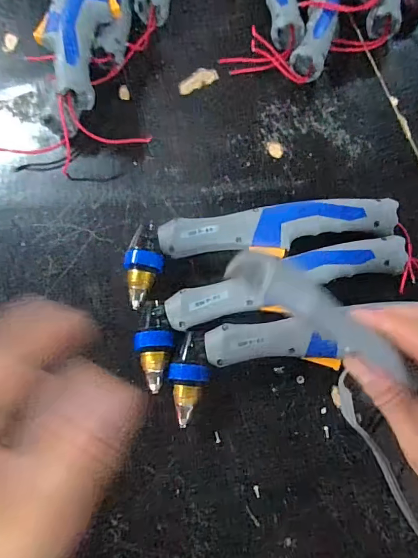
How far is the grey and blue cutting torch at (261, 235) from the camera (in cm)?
39.0
